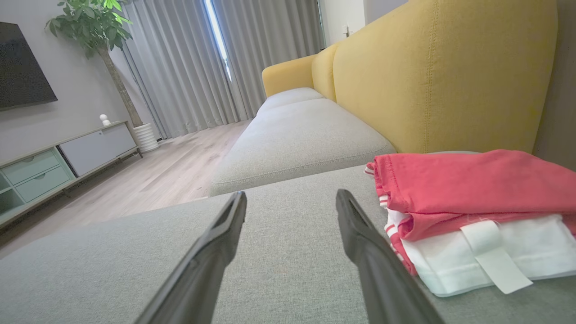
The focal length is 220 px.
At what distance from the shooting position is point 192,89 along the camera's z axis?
348.8cm

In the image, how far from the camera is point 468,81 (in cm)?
45.3

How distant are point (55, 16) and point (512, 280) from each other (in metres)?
3.965

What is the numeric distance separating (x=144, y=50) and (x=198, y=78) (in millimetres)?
853

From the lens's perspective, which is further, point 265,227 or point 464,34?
point 464,34

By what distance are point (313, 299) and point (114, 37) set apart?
3529 mm

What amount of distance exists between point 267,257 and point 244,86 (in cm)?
364.3

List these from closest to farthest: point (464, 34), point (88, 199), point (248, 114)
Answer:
point (464, 34) → point (88, 199) → point (248, 114)

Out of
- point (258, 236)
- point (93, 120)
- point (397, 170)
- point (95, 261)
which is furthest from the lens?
point (93, 120)

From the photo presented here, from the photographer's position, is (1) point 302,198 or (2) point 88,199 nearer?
(1) point 302,198

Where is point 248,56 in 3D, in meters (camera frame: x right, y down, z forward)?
(-0.600, -1.846, 3.285)

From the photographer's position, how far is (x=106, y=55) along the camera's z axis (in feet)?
8.730

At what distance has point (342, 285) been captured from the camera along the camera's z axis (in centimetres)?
20.2

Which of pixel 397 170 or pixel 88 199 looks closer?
pixel 397 170

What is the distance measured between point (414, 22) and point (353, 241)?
1.978ft

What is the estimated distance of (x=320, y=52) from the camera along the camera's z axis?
78.70 inches

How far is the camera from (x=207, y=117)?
3.675m

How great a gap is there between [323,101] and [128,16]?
3577 mm

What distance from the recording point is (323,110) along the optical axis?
3.348 ft

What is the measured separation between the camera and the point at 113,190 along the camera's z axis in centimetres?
189.4

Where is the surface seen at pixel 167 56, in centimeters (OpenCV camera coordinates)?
(-181.7, -186.1, 327.7)

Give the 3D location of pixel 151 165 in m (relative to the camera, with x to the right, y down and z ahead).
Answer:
(-1.469, -0.157, 2.365)

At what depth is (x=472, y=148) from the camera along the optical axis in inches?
20.30
